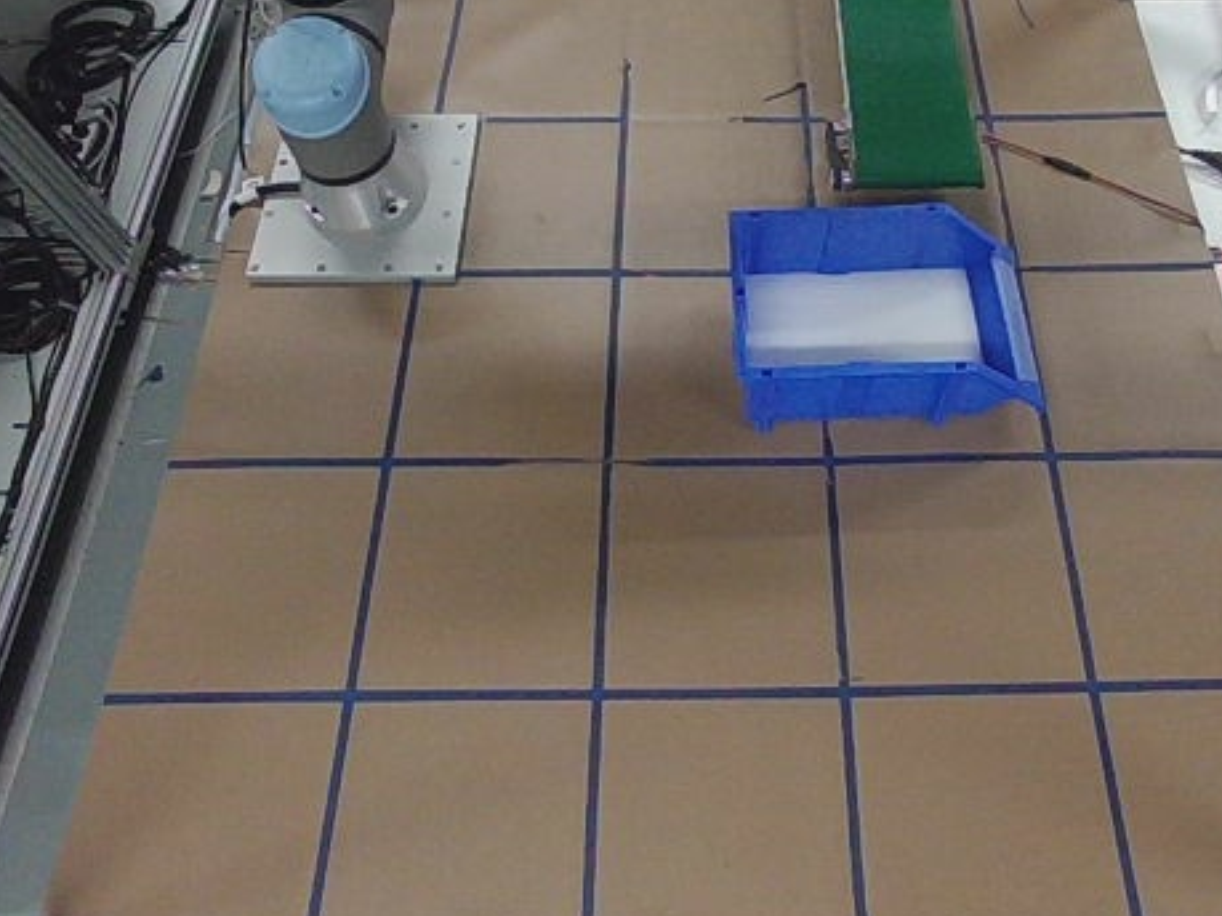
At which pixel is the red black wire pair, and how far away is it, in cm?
(1060, 166), 125.3 cm
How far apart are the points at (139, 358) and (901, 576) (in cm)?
174.9
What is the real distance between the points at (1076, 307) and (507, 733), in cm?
77.4
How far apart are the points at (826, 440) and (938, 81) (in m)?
0.49
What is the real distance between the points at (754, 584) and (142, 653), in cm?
60.8
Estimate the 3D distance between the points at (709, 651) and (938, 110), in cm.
69.6
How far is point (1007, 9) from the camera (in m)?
1.39
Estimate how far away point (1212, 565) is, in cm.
99.8
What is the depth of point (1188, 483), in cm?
104.2
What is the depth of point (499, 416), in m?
1.09
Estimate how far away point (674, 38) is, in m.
1.37
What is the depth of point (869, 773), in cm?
91.0
